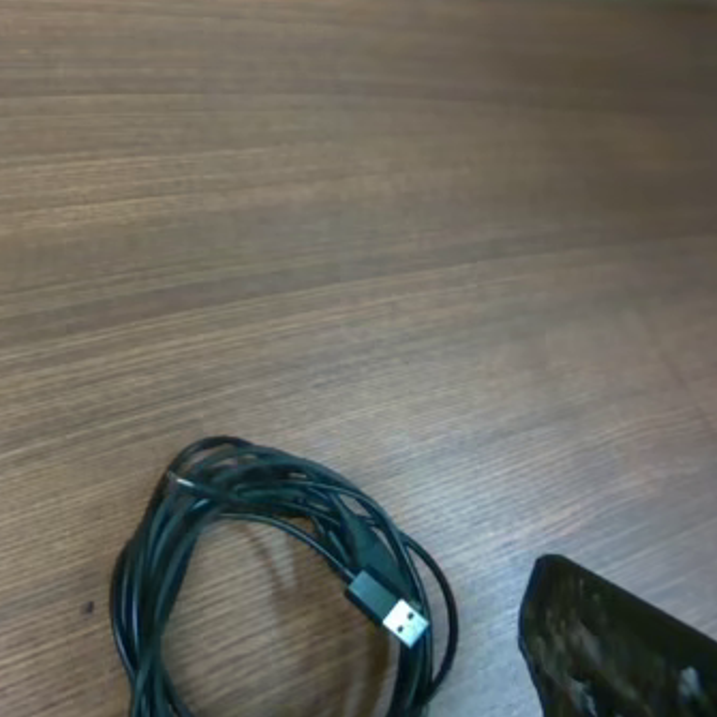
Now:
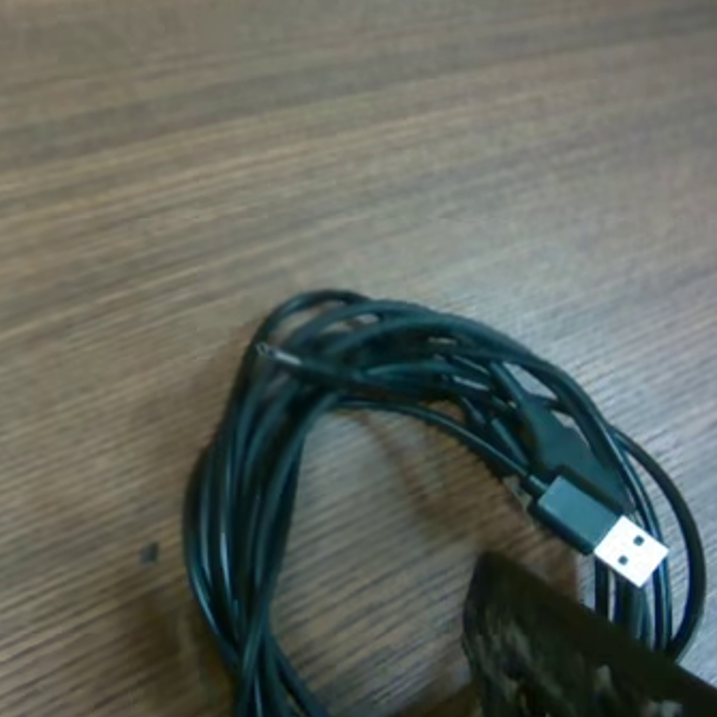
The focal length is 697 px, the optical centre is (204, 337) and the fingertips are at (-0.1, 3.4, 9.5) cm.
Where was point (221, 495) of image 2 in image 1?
[136, 571]
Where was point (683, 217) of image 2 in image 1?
[496, 392]
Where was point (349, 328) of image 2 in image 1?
[235, 463]
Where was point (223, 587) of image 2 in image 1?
[133, 630]
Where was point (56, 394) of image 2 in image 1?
[34, 497]
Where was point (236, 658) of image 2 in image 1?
[137, 677]
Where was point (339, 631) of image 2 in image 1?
[213, 672]
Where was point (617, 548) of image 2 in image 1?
[397, 621]
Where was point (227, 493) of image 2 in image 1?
[140, 570]
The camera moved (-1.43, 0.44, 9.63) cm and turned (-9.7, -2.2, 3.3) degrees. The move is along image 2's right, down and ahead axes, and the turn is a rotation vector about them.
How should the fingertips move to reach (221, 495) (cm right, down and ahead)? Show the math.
Match in image 1: (136, 571)
Lens distortion: small
Corrected for the turn = (136, 571) rotated by (9.7, 2.2, -3.3) degrees = (175, 448)
Shift in y = 448 − 495 = -47 px
Pixels from centre = 448 − 337 = 111 px
Depth = (focal length × move down − pixels from centre × move ahead) / shift = (697 × 0.44 − 111 × 9.63) / (-47) = (306.68 − 1068.93) / (-47) = -762.25 / (-47) = 16.2 cm
Right of the camera = (x − centre x) × depth / focal length = (221 − 204) × 16.2 / 697 = 0.4 cm
Down from the camera = (y − centre y) × depth / focal length = (495 − 337) × 16.2 / 697 = 3.7 cm
From the fingertips = (right, down, depth) − fingertips = (0.4, 3.7, 16.2) − (-0.1, 3.4, 9.5) = (0.5, 0.3, 6.7) cm
Is that point where the fingertips would close? no
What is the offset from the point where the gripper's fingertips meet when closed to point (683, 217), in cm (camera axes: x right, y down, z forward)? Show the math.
Match in image 1: (496, 392)
Lens distortion: small
Corrected for the turn = (496, 392) rotated by (9.7, 2.2, -3.3) degrees = (528, 256)
Shift in x = 528 − 683 = -155 px
Pixels from centre = 528 − 204 = 324 px
Depth = (focal length × move right − pixels from centre × move ahead) / shift = (697 × (-1.43) − 324 × 9.63) / (-155) = (-996.71 − 3120.12) / (-155) = -4116.83 / (-155) = 26.6 cm
Right of the camera ≈ 18.6 cm
Down from the camera ≈ -4.7 cm
From the fingertips = (right, down, depth) − fingertips = (18.6, -4.7, 26.6) − (-0.1, 3.4, 9.5) = (18.7, -8.1, 17.1) cm
Is that point where the fingertips would close? no
